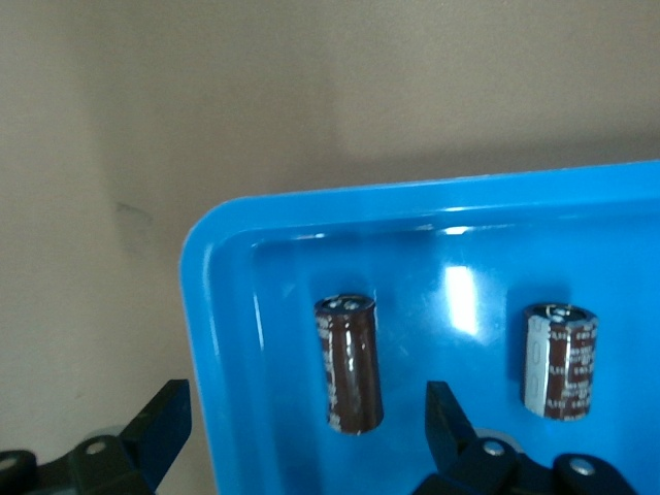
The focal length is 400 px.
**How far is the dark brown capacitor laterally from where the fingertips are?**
Right: 1.8cm

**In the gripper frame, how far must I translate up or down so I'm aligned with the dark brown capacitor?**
Up: 1.1cm

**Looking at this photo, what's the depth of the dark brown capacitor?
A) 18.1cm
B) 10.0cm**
A

